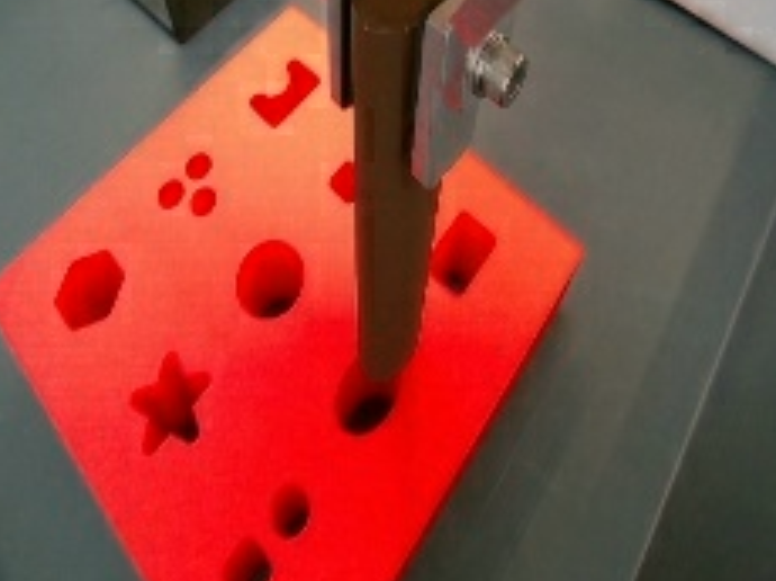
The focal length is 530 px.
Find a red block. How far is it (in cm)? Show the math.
Position in the image: (220, 413)
Endpoints: (108, 172), (440, 504)
Apparent size = √((440 − 108)² + (504 − 172)²) = 470 px
Actual size ≈ 22.9 cm
Depth = focal length × actual size / apparent size = 530 × 22.9 / 470 = 25.8 cm
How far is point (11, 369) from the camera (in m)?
0.311
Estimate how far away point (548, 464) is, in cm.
28.2
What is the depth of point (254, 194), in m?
0.301
